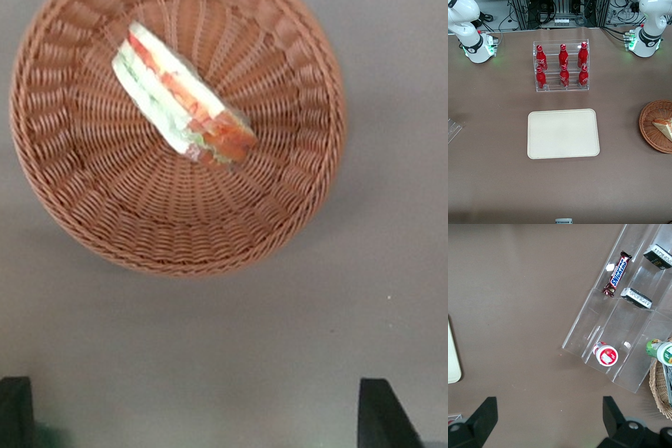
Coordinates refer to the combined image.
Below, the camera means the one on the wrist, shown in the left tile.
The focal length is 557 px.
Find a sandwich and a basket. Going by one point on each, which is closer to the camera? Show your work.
Sandwich: pixel (181, 93), depth ≈ 42.6 cm
Basket: pixel (110, 202), depth ≈ 55.3 cm
Compare the depths: 42.6 < 55.3
Closer: sandwich
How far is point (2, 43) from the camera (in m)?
0.52
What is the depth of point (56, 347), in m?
0.63
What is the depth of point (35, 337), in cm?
62.8
